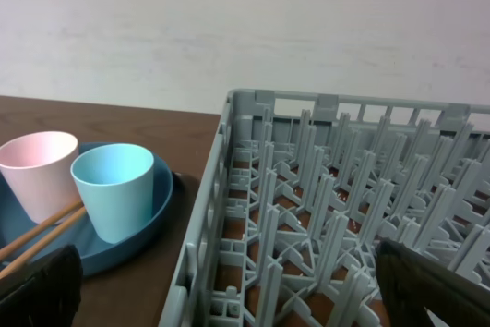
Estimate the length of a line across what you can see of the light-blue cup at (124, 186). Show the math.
Physical span ≈ 6.6 cm
Opposite edges: (84, 204), (152, 175)
Span in the image = √((152 - 84)² + (204 - 175)²) = 74 px
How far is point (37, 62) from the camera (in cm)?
62.0
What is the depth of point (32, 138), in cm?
32.4
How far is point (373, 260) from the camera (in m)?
0.288
